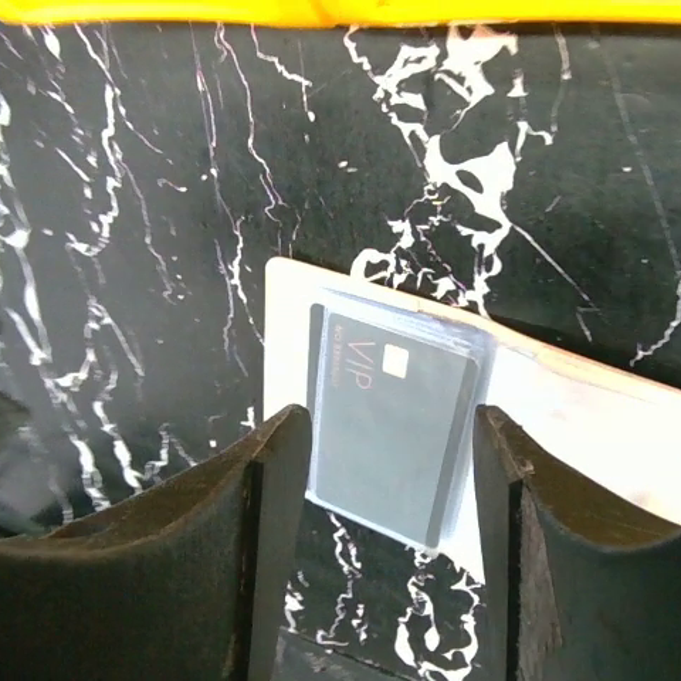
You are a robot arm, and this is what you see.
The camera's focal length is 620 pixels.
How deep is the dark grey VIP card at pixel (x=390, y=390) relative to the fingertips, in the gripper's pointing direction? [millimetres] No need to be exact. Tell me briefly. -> Looks like 43 millimeters.
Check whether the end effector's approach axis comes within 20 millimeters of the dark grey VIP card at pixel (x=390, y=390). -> No.
